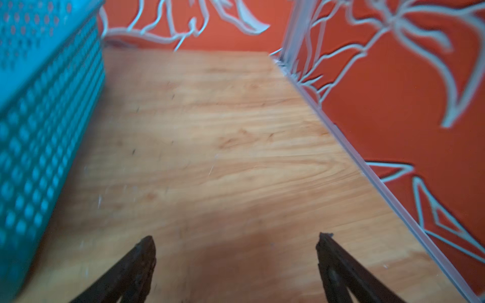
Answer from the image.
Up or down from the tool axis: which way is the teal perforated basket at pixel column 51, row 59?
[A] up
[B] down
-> [A]
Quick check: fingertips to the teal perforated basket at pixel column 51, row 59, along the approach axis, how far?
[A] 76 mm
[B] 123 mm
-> [A]
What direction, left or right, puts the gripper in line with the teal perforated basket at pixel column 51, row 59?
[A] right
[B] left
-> [B]
